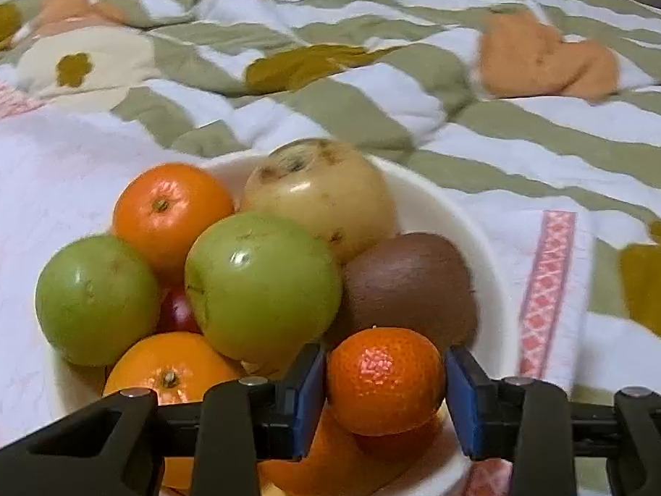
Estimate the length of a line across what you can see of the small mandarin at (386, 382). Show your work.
Physical size ≈ 2.8 cm
Edges: (386, 327), (386, 436)
Size in pixels = 436 − 327 = 109 px
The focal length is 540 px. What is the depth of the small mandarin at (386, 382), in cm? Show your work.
Distance = focal length × physical size ÷ size in pixels = 540 × 2.8 ÷ 109 = 13.9 cm
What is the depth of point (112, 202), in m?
0.30
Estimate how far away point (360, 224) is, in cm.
22.3
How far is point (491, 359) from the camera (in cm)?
20.6
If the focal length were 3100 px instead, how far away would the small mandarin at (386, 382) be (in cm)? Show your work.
Distance = focal length × physical size ÷ size in pixels = 3100 × 2.8 ÷ 109 = 79.6 cm
